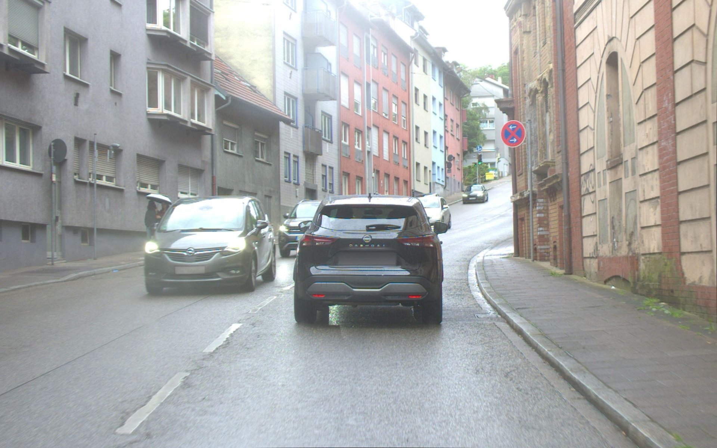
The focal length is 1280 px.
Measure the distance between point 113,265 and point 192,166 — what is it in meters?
13.1

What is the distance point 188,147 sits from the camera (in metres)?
44.0

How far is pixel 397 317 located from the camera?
1460 centimetres

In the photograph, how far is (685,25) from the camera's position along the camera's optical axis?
50.6 feet

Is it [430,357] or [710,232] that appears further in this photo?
[710,232]

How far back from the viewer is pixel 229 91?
4792cm

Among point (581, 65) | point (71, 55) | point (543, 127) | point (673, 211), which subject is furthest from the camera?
point (71, 55)

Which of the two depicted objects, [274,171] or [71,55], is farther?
[274,171]

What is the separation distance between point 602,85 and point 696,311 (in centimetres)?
706

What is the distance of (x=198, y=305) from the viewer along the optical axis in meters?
18.8

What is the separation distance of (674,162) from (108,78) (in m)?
23.6

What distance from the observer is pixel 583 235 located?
918 inches

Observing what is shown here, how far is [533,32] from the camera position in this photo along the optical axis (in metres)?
29.5

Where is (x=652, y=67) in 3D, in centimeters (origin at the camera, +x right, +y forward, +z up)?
(403, 1738, 205)

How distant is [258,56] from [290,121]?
3.21 m

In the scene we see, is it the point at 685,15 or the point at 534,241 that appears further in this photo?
the point at 534,241

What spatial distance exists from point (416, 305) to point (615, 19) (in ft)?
23.8

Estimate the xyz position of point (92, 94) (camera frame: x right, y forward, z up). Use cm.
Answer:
(-726, 3518, 341)

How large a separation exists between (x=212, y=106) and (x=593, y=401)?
37.2 m

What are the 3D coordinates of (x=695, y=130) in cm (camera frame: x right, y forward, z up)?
(402, 1514, 105)

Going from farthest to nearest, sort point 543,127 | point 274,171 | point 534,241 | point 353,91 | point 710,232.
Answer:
point 353,91 > point 274,171 > point 534,241 > point 543,127 > point 710,232

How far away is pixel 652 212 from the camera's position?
58.1 feet

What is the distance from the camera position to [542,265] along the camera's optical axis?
26.2 m
